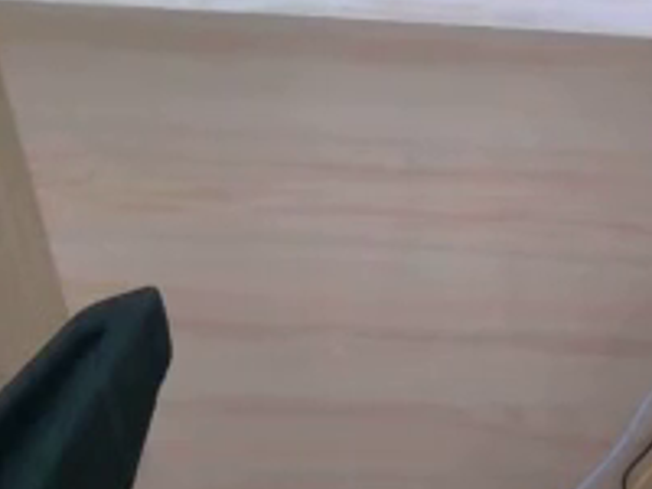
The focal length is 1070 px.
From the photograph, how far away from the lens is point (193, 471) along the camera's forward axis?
1237 millimetres

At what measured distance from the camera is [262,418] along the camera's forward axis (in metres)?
1.174

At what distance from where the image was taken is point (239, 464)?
1227 millimetres

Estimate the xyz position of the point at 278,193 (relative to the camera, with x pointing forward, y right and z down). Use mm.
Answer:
(981, -38, -42)

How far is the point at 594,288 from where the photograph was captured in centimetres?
101.4

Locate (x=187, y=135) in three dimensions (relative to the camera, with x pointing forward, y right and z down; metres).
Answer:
(0.953, -0.112, -0.089)

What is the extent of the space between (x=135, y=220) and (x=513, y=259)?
343 millimetres

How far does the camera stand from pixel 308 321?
1074 mm

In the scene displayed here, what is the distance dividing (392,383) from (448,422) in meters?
0.086

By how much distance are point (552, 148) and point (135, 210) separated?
373 millimetres

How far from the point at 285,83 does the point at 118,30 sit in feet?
0.432

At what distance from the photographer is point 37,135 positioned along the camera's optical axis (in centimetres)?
96.7

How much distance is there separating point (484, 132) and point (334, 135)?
0.126 metres

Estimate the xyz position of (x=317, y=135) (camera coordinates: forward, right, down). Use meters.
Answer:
(0.939, -0.004, -0.090)

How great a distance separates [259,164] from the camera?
0.962m

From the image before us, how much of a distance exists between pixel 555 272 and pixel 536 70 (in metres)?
0.213

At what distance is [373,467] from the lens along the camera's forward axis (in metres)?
1.213

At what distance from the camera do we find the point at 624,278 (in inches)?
39.43
